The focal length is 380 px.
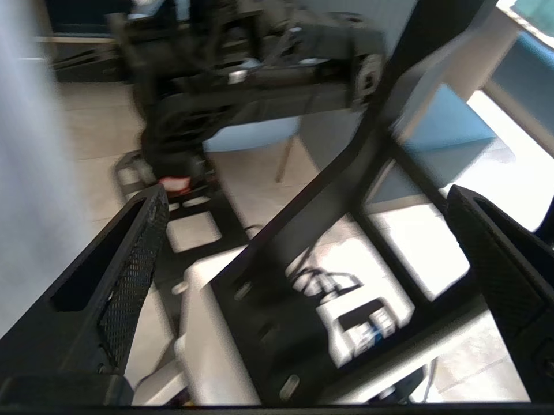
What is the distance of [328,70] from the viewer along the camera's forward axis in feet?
1.870

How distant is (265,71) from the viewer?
519 millimetres

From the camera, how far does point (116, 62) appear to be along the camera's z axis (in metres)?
0.419

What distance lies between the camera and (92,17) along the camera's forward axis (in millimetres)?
2007

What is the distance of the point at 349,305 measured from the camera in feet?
1.580

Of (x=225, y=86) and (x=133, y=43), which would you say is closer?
(x=133, y=43)

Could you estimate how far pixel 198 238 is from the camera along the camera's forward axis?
0.562m

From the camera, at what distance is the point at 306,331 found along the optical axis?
21.0 centimetres

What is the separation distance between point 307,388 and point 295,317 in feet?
0.123

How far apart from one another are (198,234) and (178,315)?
0.406 ft

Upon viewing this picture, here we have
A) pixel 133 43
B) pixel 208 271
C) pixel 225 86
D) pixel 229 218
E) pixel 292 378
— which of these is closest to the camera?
pixel 292 378

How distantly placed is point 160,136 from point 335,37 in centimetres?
27.5

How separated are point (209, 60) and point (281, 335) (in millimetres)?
360

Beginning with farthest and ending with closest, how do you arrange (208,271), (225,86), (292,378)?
1. (225,86)
2. (208,271)
3. (292,378)

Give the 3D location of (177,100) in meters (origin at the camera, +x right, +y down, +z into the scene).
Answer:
(-0.123, -0.133, 0.467)

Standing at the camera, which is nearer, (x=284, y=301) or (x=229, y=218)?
(x=284, y=301)

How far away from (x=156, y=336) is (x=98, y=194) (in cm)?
74.6

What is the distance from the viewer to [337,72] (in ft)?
1.895

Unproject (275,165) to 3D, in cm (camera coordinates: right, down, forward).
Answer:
(-0.9, -23.0, 206.0)

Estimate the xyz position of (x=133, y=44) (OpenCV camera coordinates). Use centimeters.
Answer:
(-15.8, -18.0, 41.4)

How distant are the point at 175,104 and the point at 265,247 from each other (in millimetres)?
311

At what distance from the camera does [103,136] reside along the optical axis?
1903mm

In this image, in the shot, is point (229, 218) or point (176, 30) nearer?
point (176, 30)
